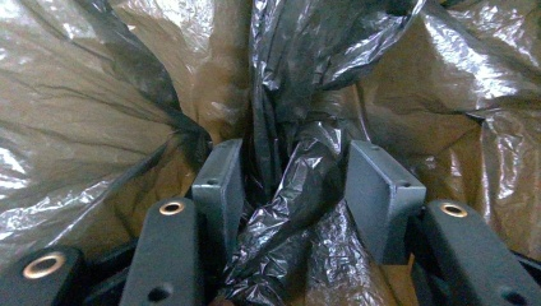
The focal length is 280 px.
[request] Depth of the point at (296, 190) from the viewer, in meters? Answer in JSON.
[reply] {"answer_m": 0.098}
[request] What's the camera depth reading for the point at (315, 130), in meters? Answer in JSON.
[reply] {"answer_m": 0.101}
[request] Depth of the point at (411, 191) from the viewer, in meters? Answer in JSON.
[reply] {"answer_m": 0.069}
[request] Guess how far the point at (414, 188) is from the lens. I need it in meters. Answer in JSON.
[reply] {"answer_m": 0.069}
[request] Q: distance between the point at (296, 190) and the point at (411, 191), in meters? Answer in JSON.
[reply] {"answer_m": 0.039}
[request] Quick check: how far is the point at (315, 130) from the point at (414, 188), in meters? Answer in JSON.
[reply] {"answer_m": 0.041}
